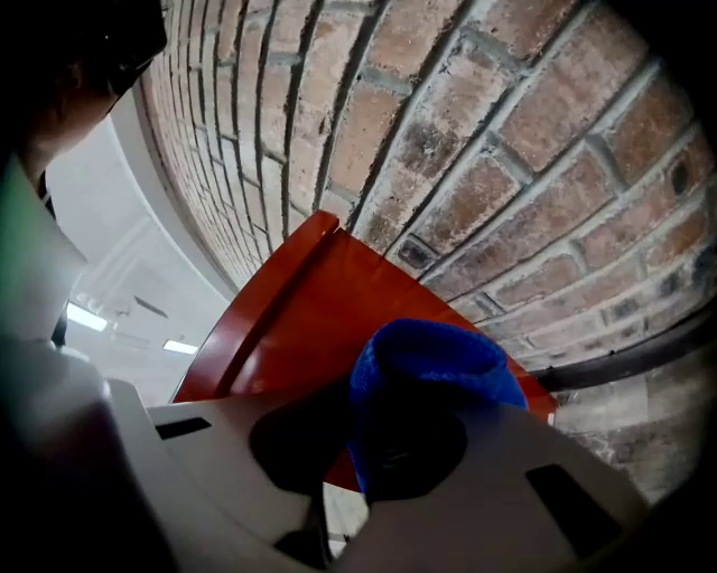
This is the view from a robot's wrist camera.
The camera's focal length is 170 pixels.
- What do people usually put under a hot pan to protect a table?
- A trivet or heatproof mat
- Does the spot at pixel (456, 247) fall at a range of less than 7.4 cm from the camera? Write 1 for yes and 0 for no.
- 0
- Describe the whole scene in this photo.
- A pale gripper with dark pads reaches toward a fuzzy blue item in front of a glossy red surface. Behind it is a wall of worn reddish-brown bricks with grey mortar. Bright ceiling lights show in a pale area on the left, and the view is strongly curved with dark corners.
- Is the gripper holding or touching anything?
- Yes, it seems to have a fuzzy blue item between its fingers.
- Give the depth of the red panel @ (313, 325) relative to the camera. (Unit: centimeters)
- 11.1 cm.
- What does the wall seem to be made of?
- Brick and mortar
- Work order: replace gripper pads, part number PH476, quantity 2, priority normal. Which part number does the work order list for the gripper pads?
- The part number listed is PH476.
